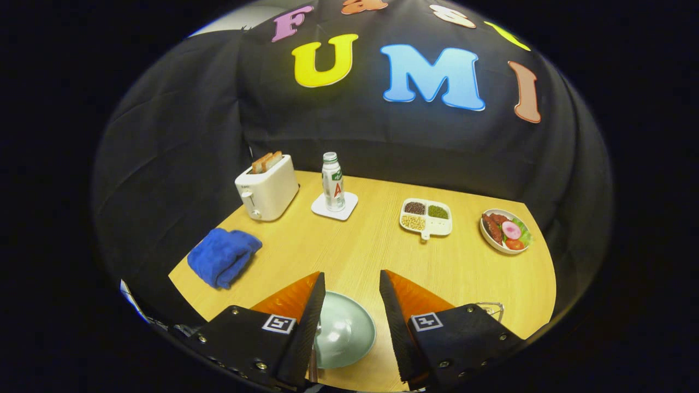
Out of pixel x=267, y=209 and pixel x=369, y=162, the one further from the camera is pixel x=369, y=162.
Between pixel x=282, y=126 and pixel x=319, y=198, the one lying at greater depth is pixel x=282, y=126.
From the viewpoint of this photo, pixel x=365, y=196 is 26 in away.
Of pixel x=391, y=224 and pixel x=264, y=80, the one with the larger depth is pixel x=264, y=80.
Straight-line distance, pixel x=267, y=209 to pixel x=319, y=198: 8 in.
